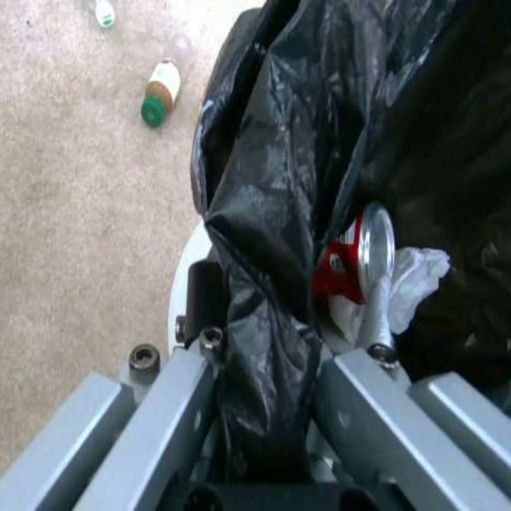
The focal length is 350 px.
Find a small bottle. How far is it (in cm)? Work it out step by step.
Location: (162, 89)
Edges: (151, 74), (180, 86)
Size in the image = √((180 - 151)² + (86 - 74)²) = 31 px
Physical size ≈ 5.5 cm
Depth = focal length × physical size / size in the image = 350 × 5.5 / 31 = 62.1 cm
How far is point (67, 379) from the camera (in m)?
0.425
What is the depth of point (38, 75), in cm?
58.7
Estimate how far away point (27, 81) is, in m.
0.575
